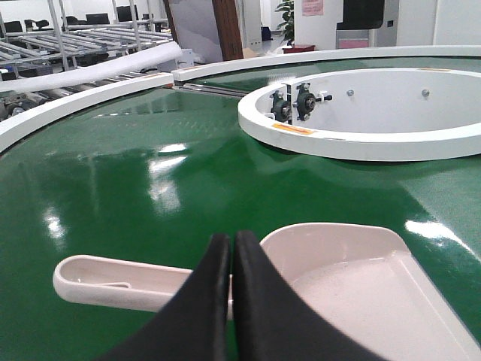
Operator check: the dustpan at x=354, y=278 left or right of TCP?
(a) left
(b) right
=> b
Give me the depth of the dustpan at x=354, y=278.
(a) 172 millimetres
(b) 334 millimetres
=> b
For the tool to point directly at the dustpan at x=354, y=278, does it move up or down in the camera picture?
(a) up
(b) down
=> b
